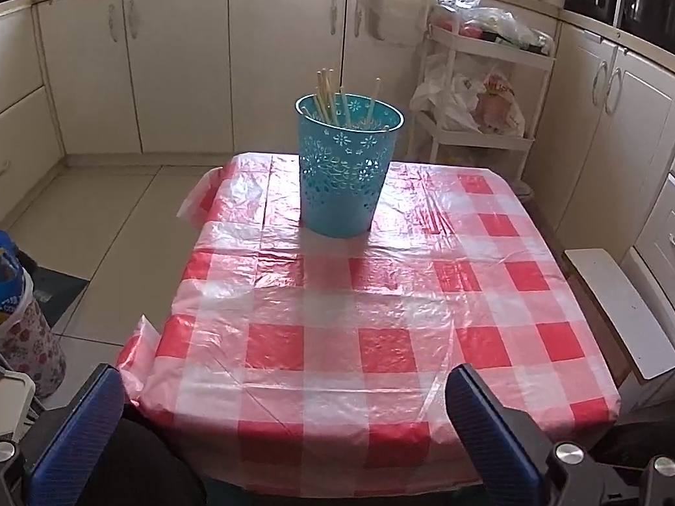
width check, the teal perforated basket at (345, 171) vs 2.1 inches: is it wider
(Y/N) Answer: Y
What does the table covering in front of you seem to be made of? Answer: Thin, shiny plastic
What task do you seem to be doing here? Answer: Possibly handling sticks in a container
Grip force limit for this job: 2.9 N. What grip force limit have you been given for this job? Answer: My grip force limit for this job is 2.9 N.
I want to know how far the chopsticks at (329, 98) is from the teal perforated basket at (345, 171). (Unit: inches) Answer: 4.4
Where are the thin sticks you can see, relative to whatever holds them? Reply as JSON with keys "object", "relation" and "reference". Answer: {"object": "thin sticks", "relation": "in", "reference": "teal container"}
